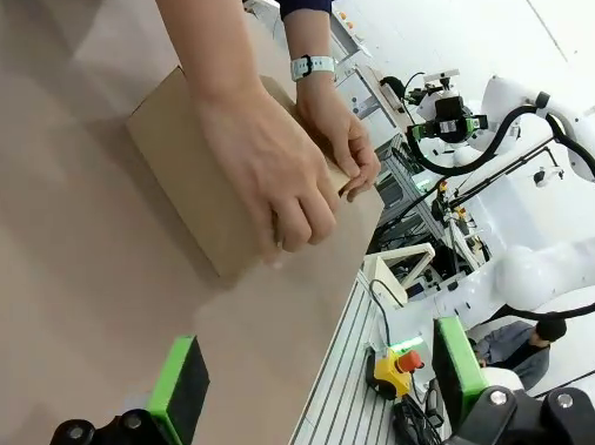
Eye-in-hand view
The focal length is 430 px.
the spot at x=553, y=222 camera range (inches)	105.0
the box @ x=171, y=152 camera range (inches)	14.9
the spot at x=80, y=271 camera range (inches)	10.7
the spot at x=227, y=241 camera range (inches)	15.3
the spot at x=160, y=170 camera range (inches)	15.3
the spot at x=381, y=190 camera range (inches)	115.3
